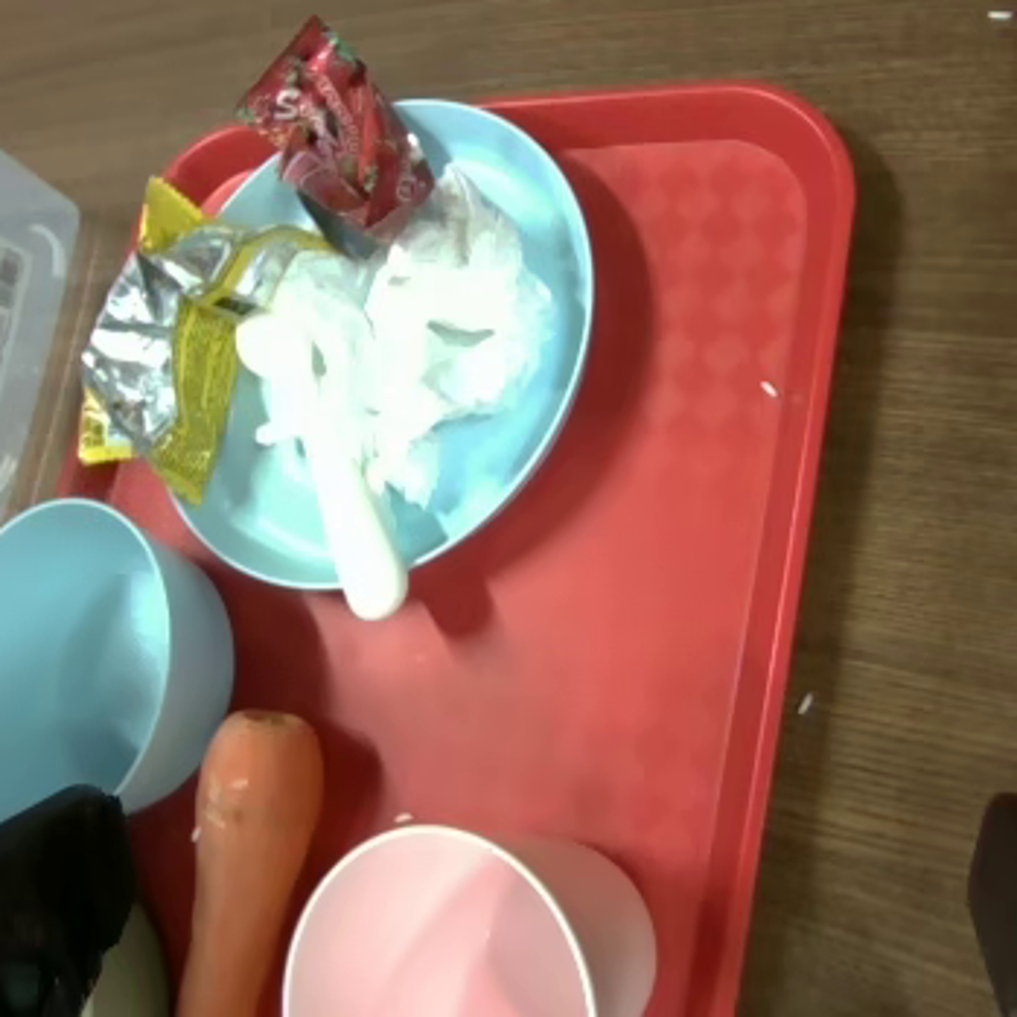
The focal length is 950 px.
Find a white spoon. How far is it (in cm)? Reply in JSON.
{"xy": [269, 336], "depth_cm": 34.7}
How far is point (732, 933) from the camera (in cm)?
25.3
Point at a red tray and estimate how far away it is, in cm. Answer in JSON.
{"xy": [555, 706], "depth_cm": 29.4}
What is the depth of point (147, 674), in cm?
36.0
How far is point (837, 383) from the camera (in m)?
0.287
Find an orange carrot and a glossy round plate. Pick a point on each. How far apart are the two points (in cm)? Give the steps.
Orange carrot: pixel (263, 767), depth ≈ 28.9 cm
Glossy round plate: pixel (254, 525), depth ≈ 35.3 cm
Difference across the image ≈ 7.5 cm
Depth difference = 35.3 - 28.9 = 6.4 cm
Straight-line distance = √(difference across the image² + depth difference²) = √(7.5² + 6.4²) = 9.9 cm
